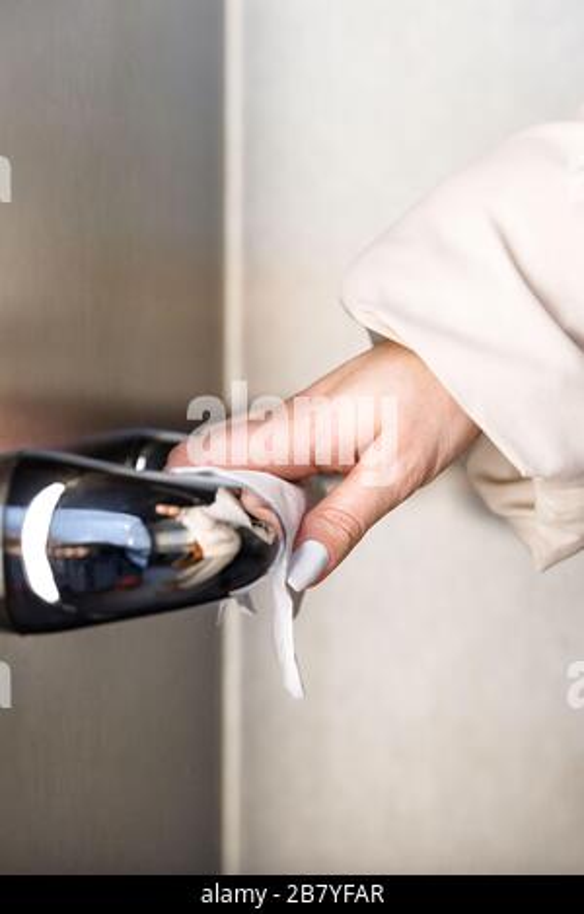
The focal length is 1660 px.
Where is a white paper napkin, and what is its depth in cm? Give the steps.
Location: (281, 564)
Edge pixels: (248, 471), (302, 697)
Apparent size = sqrt((302 - 248)**2 + (697 - 471)**2) = 232 px
Physical size ~ 10.5 cm
Depth = focal length * physical size / apparent size = 1660 * 10.5 / 232 = 75.1 cm
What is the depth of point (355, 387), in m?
0.841
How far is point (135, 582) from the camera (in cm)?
64.4
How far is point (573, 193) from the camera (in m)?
0.827
